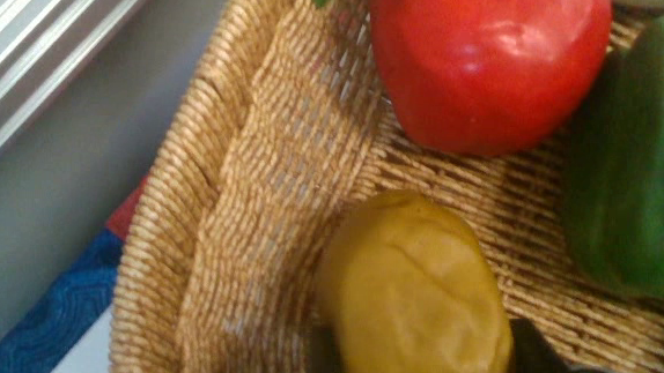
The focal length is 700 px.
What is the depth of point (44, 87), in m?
0.381
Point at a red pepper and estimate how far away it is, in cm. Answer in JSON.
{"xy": [484, 49], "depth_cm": 19.2}
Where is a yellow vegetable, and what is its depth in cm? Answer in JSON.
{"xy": [420, 326], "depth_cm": 16.7}
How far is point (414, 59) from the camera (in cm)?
20.2
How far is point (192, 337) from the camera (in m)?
0.202
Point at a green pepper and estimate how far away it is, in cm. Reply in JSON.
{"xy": [625, 187], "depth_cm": 19.2}
